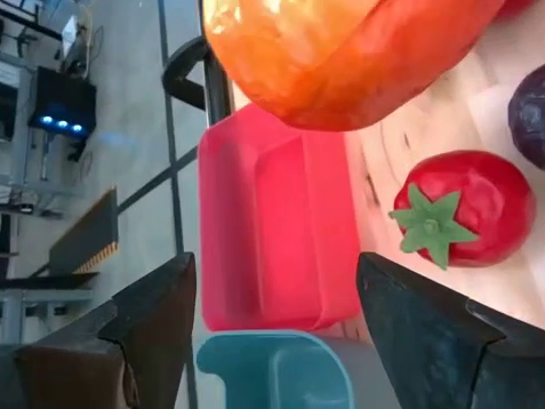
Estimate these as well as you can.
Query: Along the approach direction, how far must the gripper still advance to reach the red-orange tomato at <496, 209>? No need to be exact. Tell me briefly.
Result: 70 mm along the approach axis.
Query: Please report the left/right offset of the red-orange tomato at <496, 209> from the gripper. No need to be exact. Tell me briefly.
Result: 112 mm right, roughly.
